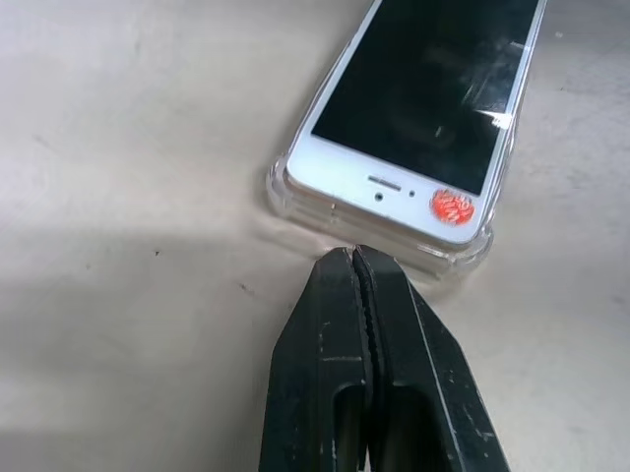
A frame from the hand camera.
(1) teleop here, will the orange-red sticker fit between the pads at 3 centimetres open? True or false?
Solution: true
